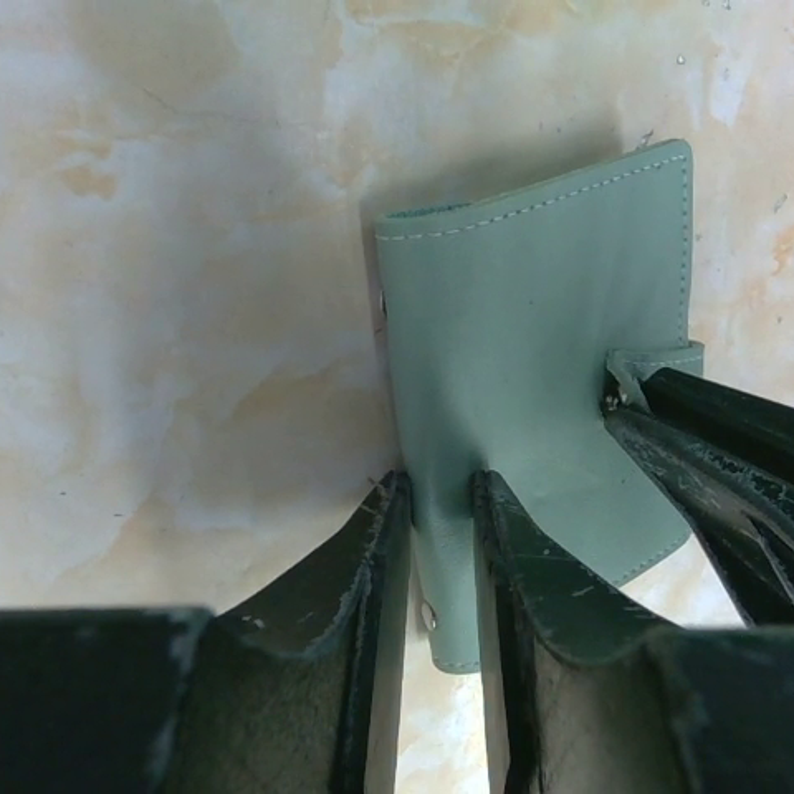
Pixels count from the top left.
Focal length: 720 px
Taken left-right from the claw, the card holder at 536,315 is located 1.9 centimeters right.
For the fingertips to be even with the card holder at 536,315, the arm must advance 2.3 centimeters.
